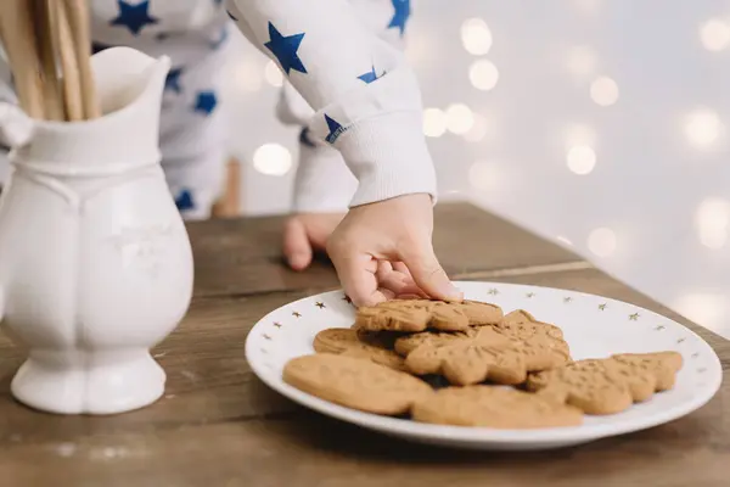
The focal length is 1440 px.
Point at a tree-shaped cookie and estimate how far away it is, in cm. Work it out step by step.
Pixel: (608, 381)
Edge pixels: (528, 388), (678, 370)
Span in pixels = √((678 − 528)² + (388 − 370)²) = 151 px
Physical span ≈ 7.6 cm
Distance from the camera = focal length × physical span ÷ span in pixels = 1440 × 7.6 ÷ 151 = 72.5 cm
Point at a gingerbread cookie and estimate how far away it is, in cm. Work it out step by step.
Pixel: (494, 409)
Edge pixels: (414, 406), (582, 414)
Span in pixels = √((582 − 414)² + (414 − 406)²) = 168 px
Physical span ≈ 8.0 cm
Distance from the camera = focal length × physical span ÷ span in pixels = 1440 × 8.0 ÷ 168 = 68.6 cm
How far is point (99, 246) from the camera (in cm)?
70.9
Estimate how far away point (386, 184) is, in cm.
91.8
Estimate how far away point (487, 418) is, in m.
0.685
